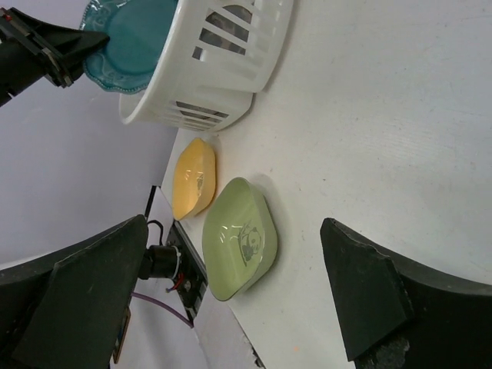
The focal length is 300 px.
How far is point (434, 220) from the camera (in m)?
0.22
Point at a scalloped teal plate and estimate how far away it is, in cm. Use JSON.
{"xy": [137, 24], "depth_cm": 45.6}
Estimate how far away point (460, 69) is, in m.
0.22
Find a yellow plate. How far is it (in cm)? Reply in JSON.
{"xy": [194, 184], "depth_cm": 61.1}
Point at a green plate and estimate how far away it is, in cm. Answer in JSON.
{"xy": [240, 234], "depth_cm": 43.6}
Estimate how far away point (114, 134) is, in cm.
76.5
